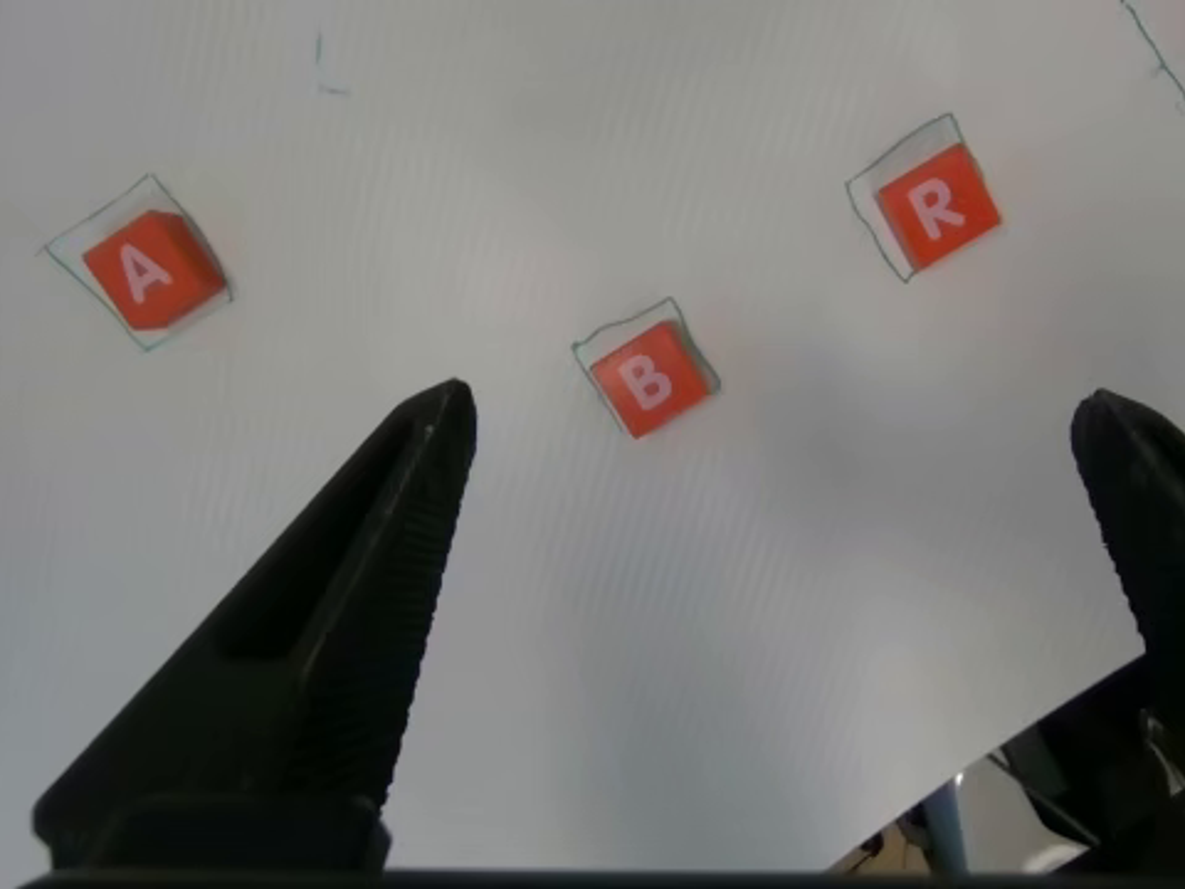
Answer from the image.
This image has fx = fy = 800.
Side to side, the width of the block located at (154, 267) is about 3cm.
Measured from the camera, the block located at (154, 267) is 27cm away.
